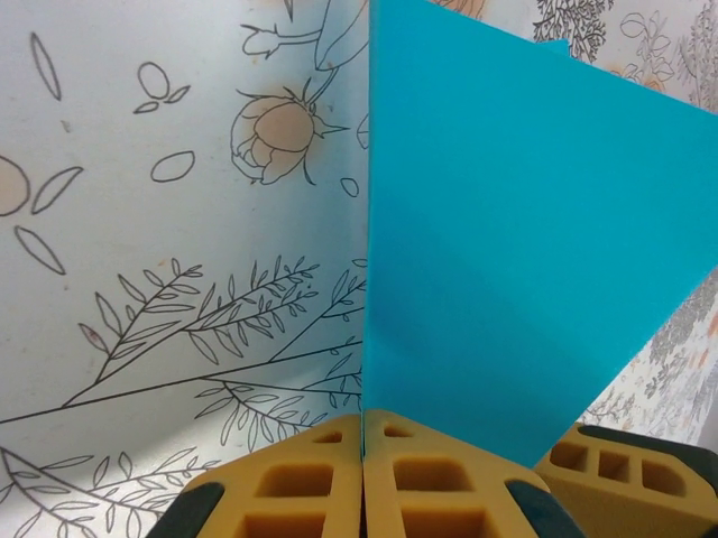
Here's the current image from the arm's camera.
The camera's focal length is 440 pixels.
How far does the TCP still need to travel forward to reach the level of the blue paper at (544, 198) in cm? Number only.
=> 2.3
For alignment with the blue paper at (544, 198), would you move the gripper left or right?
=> right
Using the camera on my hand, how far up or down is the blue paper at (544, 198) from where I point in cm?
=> up by 4.5
